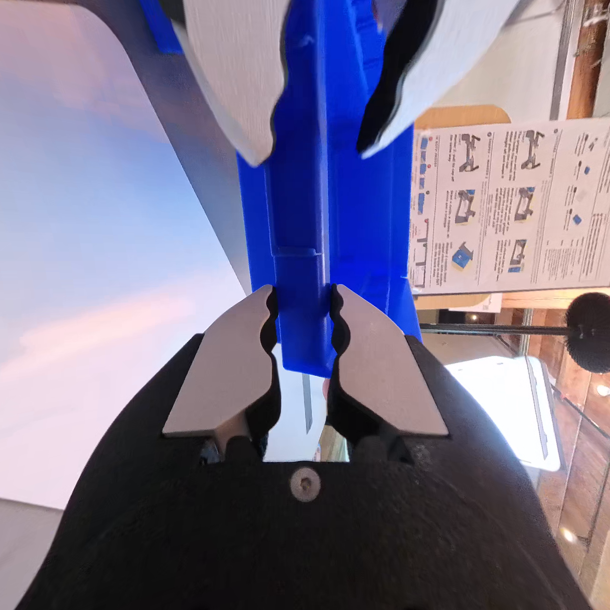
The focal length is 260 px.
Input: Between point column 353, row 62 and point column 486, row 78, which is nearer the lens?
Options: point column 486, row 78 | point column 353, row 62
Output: point column 353, row 62
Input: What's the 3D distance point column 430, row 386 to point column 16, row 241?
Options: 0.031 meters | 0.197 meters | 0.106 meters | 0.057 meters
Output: 0.197 meters
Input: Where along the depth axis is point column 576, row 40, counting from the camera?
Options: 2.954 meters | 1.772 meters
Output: 2.954 meters
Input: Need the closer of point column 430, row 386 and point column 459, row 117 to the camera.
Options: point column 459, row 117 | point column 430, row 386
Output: point column 430, row 386
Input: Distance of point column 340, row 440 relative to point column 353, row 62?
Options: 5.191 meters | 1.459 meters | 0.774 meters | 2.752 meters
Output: 5.191 meters
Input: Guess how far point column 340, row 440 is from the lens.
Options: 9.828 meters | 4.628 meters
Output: 4.628 meters
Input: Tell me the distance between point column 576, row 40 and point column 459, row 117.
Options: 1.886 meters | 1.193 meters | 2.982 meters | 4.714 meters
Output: 4.714 meters
